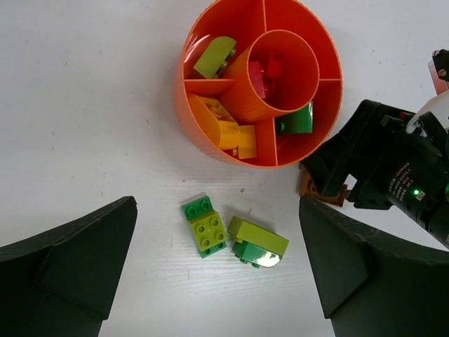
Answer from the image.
claw tip to the lime brick at (243, 231) distance:
15.7 cm
gripper tip distance to the green brick at (250, 253):
17.0 cm
